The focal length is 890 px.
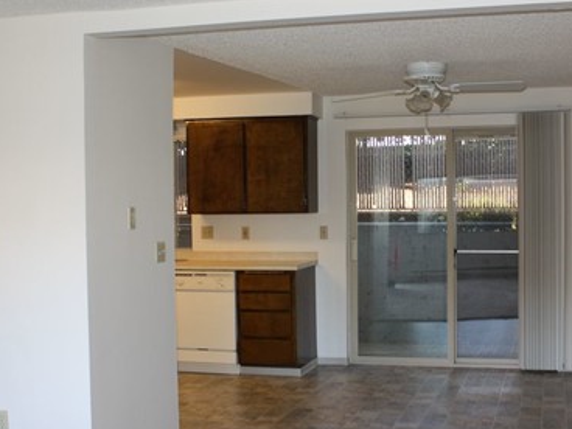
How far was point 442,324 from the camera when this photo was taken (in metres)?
7.31

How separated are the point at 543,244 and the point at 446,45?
2.73 metres

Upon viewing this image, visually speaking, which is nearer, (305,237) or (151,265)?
(151,265)

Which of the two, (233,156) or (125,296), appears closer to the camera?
(125,296)

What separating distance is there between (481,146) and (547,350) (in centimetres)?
171

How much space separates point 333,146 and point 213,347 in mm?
1931

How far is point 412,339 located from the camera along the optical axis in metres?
7.40

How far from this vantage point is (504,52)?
5.01 metres

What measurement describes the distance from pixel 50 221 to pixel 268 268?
3.07 metres

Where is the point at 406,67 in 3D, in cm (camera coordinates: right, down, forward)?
(71, -87, 529)

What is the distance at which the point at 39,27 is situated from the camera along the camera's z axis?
13.5ft

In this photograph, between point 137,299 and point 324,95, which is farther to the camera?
point 324,95

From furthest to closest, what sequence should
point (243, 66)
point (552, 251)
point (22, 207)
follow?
1. point (552, 251)
2. point (243, 66)
3. point (22, 207)

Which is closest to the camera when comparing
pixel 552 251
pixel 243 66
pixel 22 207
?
pixel 22 207

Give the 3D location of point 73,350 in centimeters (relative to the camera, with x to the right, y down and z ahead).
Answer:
(-96, 62, 406)

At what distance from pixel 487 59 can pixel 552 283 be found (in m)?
2.39

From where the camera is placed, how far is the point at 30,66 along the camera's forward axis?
4.13 m

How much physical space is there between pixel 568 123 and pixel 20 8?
446 centimetres

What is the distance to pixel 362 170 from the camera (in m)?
7.50

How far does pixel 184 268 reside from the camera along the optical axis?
23.7 ft

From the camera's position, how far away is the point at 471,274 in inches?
285

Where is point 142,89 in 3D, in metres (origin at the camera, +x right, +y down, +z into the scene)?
(-0.72, -0.63, 4.56)

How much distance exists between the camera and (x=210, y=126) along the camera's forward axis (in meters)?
7.50
